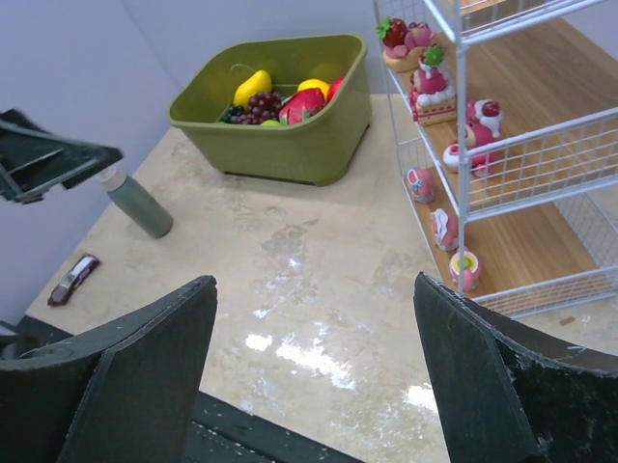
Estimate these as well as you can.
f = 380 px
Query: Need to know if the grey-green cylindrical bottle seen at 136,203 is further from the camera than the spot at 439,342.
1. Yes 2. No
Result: 1.
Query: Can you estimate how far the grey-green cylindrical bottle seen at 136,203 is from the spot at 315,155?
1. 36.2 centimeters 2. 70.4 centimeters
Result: 1.
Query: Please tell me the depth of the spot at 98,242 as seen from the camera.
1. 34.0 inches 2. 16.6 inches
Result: 1.
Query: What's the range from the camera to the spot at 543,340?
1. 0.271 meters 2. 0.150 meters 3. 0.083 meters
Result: 3.
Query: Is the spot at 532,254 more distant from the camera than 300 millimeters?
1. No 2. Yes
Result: 2.
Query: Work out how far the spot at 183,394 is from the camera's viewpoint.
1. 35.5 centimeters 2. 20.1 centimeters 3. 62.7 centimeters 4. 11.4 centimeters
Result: 4.
